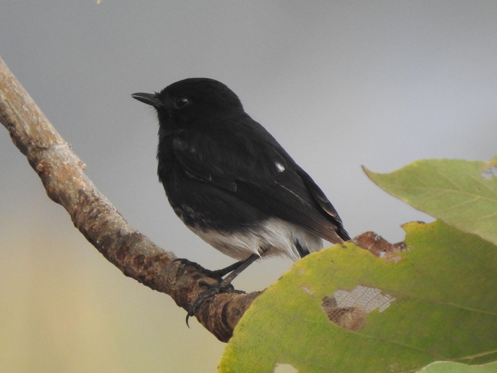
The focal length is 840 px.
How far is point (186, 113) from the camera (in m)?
0.327
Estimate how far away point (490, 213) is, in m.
0.141
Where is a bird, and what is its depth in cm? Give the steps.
Location: (236, 179)
Edge pixels: (157, 93), (306, 254)
Size in the image = sqrt((306 - 157)^2 + (254 - 93)^2) = 219 px
Physical size: about 7.6 cm
Distance = focal length * physical size / size in the image = 840 * 7.6 / 219 = 29.2 cm
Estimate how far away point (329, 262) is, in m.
0.151
